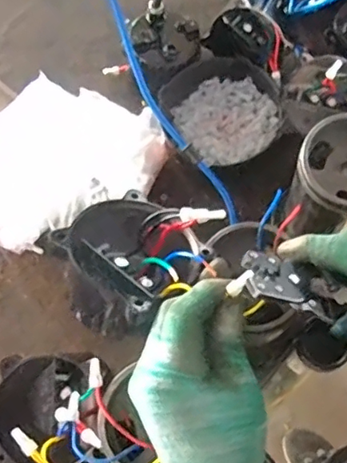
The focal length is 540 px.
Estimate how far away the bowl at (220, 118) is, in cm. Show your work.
Endpoints: (196, 62), (252, 159)
Real span ≈ 13.8 cm
Span in the image = √((252 - 196)² + (159 - 62)²) = 112 px
Depth = focal length × real span / span in the image = 540 × 13.8 / 112 = 66.5 cm
